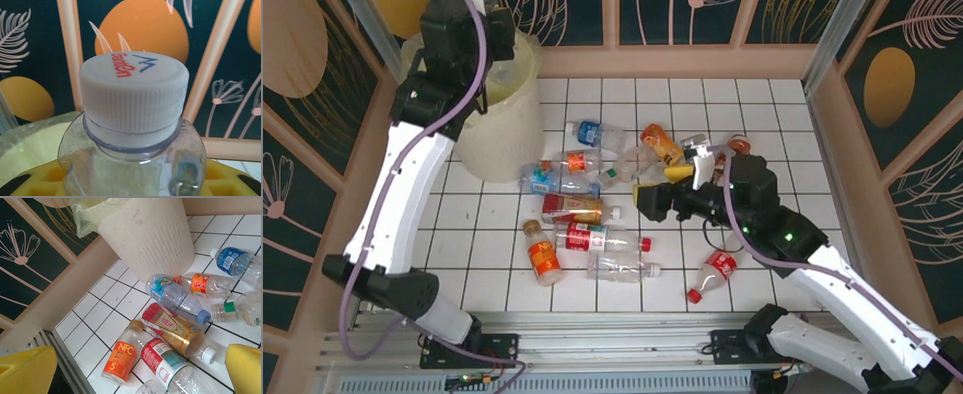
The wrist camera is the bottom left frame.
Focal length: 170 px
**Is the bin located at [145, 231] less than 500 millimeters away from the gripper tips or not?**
yes

